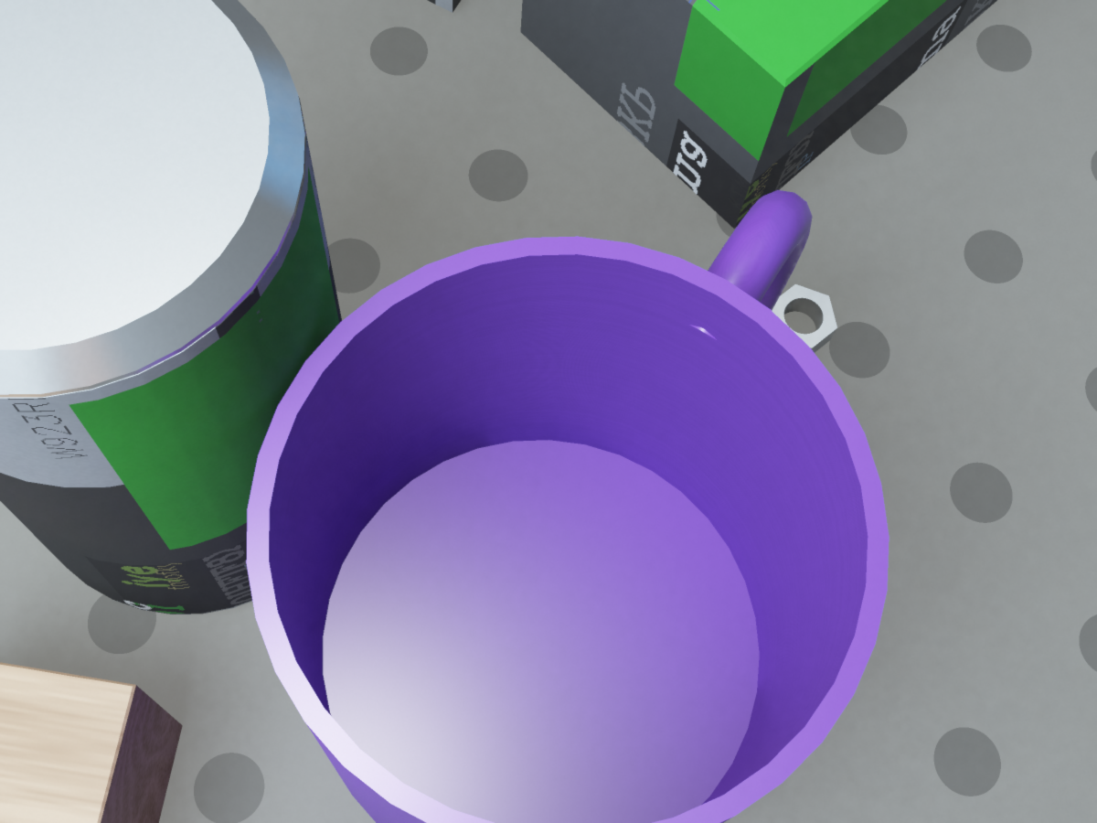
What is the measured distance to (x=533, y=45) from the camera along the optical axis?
0.34 meters

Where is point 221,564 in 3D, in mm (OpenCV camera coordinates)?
(-57, 26, 254)

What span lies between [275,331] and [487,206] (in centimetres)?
13.0

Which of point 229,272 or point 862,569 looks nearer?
point 229,272

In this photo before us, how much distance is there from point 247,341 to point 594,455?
0.12m

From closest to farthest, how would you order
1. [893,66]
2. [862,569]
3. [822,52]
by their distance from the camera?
[862,569] < [822,52] < [893,66]

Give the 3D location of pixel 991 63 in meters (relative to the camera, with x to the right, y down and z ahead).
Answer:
(0.102, -0.080, 0.339)

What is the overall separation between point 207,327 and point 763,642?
141 millimetres

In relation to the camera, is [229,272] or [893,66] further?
[893,66]

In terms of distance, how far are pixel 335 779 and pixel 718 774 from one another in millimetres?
72

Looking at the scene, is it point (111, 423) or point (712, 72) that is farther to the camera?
point (712, 72)

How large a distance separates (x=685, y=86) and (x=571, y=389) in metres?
0.07

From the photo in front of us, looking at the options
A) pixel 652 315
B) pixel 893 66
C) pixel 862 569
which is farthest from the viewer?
pixel 893 66

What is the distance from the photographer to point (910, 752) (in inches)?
11.10

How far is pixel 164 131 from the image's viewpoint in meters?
0.18

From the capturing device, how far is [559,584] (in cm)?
28.6

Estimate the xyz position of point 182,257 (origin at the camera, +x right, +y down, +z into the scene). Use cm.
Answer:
(-4.4, -1.9, 17.7)

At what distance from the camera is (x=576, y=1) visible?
0.31 meters

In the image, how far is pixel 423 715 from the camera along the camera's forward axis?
0.904 feet

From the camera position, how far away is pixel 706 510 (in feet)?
0.95

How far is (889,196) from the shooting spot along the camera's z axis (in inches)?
12.81

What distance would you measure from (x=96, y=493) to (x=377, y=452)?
6.3 cm

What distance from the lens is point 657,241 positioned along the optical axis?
31.8 centimetres
